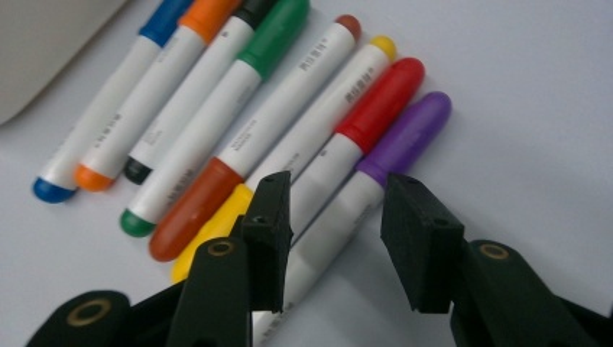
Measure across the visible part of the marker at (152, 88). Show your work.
Real span ≈ 1.4 cm
Edges: (140, 80), (166, 98)
Apparent span = √((166 - 140)² + (98 - 80)²) = 32 px
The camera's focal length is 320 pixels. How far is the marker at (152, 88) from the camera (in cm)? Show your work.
Depth = focal length · real span / apparent span = 320 · 1.4 / 32 = 14.0 cm
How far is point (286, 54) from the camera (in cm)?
15.8
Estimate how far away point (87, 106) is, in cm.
16.6
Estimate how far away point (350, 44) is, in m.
0.14
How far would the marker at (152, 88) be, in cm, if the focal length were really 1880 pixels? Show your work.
Depth = focal length · real span / apparent span = 1880 · 1.4 / 32 = 82.2 cm
